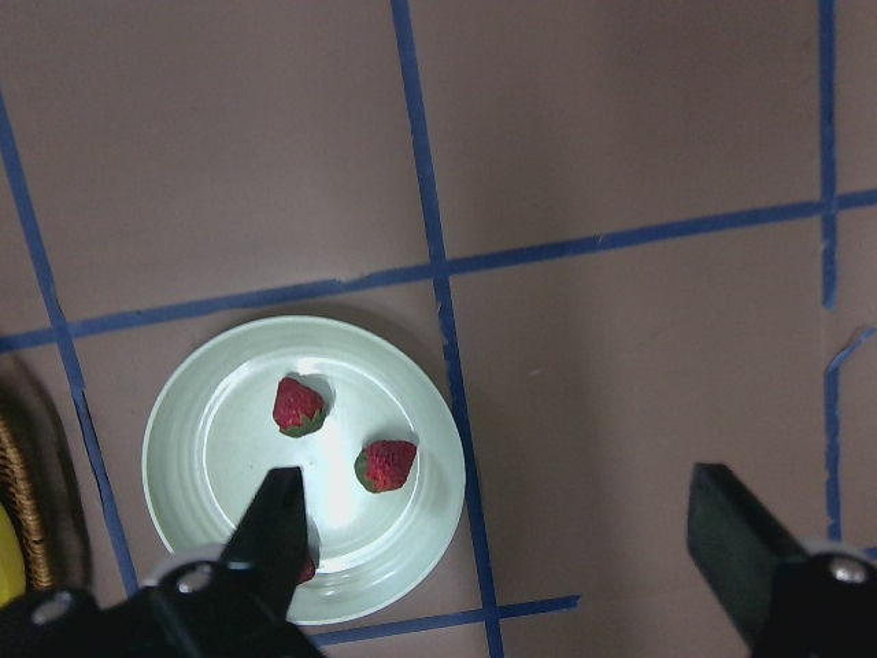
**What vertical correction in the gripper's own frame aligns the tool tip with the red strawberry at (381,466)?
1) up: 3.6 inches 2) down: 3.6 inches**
2)

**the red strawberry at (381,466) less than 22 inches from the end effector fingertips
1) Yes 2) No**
1)

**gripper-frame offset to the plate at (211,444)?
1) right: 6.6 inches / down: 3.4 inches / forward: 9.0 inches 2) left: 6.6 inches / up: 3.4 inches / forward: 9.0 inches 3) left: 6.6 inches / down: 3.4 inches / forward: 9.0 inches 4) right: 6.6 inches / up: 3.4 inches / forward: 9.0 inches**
3)

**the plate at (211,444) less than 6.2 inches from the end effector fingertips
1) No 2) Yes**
1)

